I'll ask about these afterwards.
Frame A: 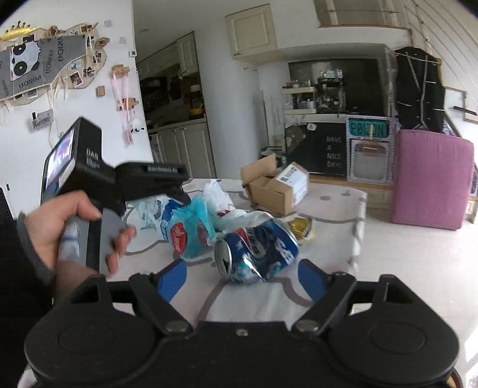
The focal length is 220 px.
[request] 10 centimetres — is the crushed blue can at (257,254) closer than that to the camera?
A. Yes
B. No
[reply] B
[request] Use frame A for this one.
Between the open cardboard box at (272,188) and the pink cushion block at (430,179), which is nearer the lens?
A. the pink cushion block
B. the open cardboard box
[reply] B
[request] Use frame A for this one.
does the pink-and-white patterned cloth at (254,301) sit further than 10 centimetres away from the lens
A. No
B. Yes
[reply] B
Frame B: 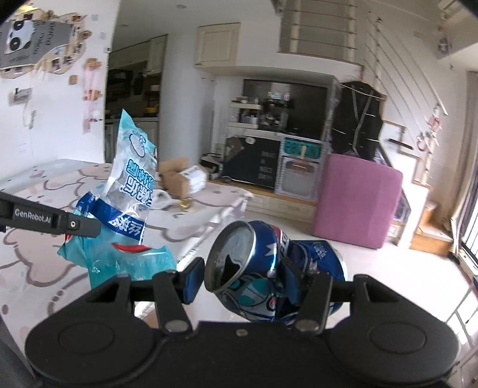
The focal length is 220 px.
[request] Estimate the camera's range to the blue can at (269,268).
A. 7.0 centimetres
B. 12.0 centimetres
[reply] B
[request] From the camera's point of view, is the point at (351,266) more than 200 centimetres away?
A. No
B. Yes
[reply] A
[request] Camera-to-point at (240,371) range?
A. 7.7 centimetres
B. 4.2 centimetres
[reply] B
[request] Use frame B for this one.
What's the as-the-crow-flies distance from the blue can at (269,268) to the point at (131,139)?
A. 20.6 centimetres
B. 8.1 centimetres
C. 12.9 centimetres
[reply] A
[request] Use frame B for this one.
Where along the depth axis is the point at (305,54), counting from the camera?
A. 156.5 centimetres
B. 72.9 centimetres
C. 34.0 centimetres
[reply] A
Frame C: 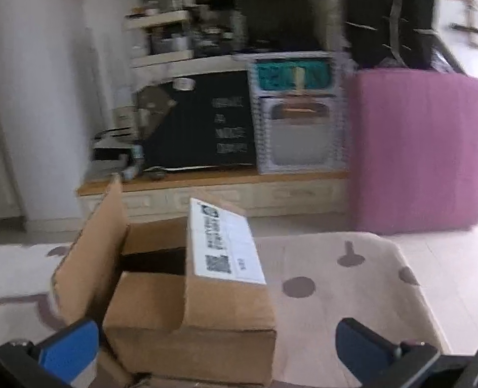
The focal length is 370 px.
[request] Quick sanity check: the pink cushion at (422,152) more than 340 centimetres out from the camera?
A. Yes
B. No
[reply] B
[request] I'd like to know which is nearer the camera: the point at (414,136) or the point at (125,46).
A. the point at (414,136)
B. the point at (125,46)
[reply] A
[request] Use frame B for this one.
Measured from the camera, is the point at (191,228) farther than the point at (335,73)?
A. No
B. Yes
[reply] A
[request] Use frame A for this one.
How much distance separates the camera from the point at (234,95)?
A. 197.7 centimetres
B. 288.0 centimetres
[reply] A
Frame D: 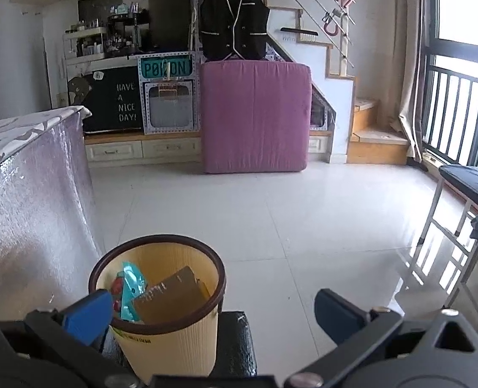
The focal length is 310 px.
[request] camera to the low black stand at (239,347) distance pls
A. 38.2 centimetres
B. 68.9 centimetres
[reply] B
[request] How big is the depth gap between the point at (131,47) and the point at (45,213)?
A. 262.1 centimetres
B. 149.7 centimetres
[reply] B
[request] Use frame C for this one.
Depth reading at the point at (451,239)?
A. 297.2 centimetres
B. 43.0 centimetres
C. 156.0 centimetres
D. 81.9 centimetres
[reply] C
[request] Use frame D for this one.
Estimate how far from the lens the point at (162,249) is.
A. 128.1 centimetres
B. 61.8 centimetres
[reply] B
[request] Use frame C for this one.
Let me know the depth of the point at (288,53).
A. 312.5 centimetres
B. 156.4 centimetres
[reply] B
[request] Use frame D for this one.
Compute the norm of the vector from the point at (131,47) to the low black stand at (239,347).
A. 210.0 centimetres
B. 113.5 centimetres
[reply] A
